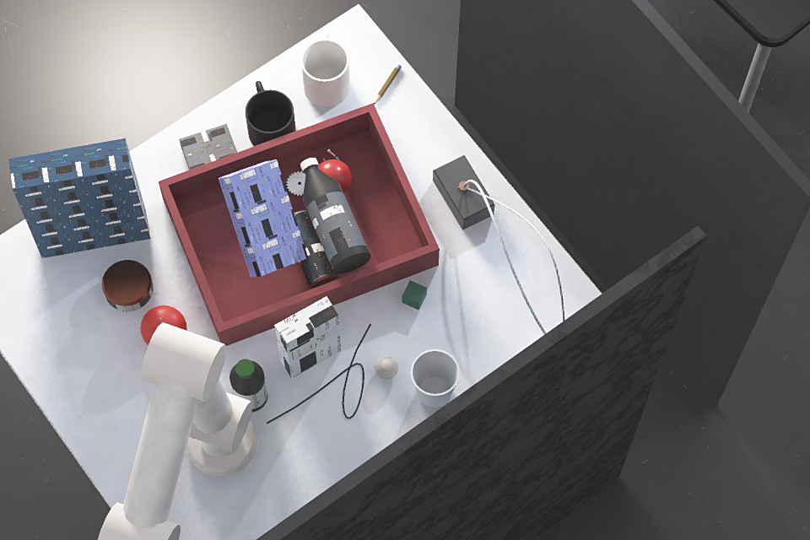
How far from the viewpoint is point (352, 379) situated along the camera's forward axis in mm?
3394

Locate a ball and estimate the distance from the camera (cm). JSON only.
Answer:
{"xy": [386, 367], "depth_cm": 336.1}

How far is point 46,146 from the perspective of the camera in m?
4.355

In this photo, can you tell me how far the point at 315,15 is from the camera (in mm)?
4481

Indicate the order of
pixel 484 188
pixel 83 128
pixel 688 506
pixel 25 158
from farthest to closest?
pixel 83 128 → pixel 688 506 → pixel 484 188 → pixel 25 158

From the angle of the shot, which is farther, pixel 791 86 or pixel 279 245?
pixel 791 86

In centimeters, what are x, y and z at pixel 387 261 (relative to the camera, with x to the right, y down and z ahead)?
(-2.9, -1.5, 339.5)

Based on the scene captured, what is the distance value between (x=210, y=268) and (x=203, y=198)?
134mm

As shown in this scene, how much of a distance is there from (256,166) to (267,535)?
82.5 centimetres

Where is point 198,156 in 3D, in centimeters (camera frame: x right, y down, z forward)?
(-36.3, -19.9, 351.9)

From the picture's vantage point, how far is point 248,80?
361.0 cm

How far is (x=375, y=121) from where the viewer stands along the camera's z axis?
11.468 feet

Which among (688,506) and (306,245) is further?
(688,506)

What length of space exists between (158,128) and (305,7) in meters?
0.439

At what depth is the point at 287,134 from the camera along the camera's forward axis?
3.485 metres

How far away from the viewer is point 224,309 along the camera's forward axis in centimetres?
343.8

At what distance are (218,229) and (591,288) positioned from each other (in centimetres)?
65.7

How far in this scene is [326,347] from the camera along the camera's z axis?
132.09 inches

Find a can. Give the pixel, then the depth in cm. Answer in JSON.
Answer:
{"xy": [315, 253], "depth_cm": 342.1}
